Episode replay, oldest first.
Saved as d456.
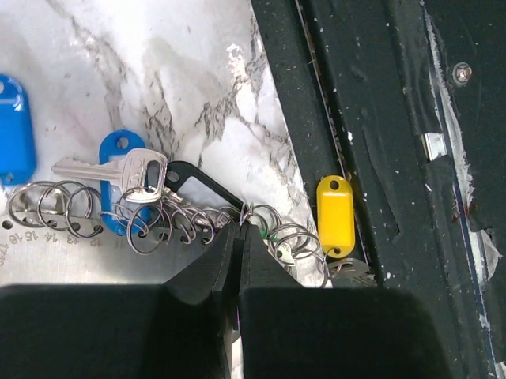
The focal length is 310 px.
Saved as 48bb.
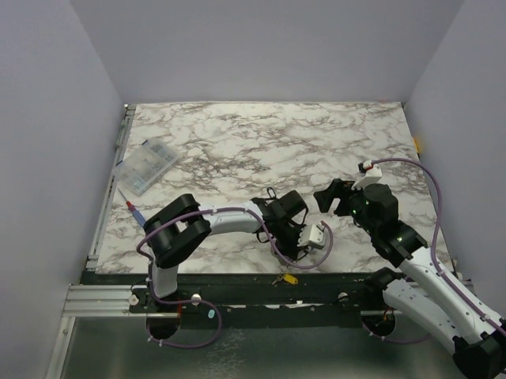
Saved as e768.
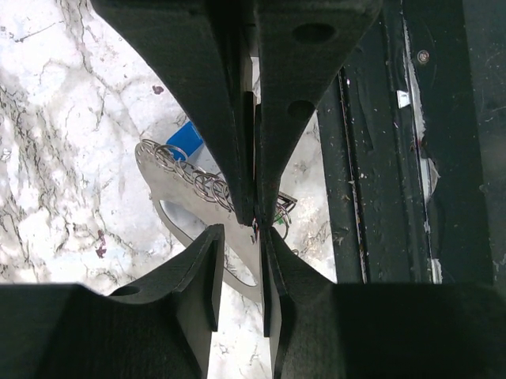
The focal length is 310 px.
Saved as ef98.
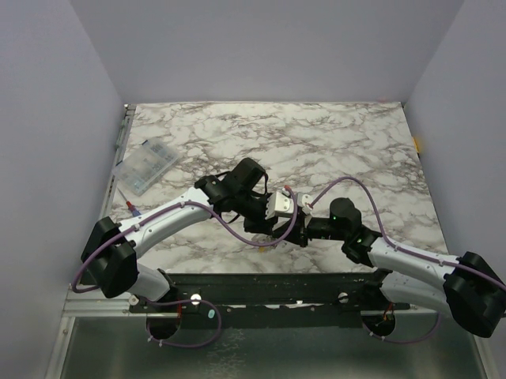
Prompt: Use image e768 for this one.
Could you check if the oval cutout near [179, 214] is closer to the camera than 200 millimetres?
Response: No

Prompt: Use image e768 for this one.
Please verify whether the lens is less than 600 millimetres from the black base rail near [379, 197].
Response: Yes

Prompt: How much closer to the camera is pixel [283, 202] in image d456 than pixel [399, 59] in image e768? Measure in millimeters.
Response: 122

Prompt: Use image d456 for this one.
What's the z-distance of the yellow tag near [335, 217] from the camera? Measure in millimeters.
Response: 179

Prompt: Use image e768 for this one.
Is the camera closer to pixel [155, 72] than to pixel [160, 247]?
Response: Yes

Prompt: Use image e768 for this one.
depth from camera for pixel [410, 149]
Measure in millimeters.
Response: 294

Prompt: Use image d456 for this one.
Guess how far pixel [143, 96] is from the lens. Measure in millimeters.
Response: 146

